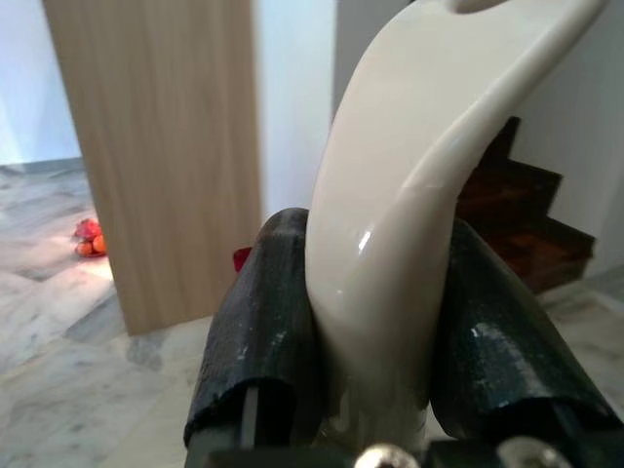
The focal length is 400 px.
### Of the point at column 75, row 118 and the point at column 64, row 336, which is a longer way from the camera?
For the point at column 75, row 118 versus the point at column 64, row 336, the deeper object is the point at column 64, row 336.

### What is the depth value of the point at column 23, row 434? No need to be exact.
The point at column 23, row 434 has a depth from the camera of 0.93 m.

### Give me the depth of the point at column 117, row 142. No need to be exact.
Looking through the camera, the point at column 117, row 142 is about 0.97 m away.

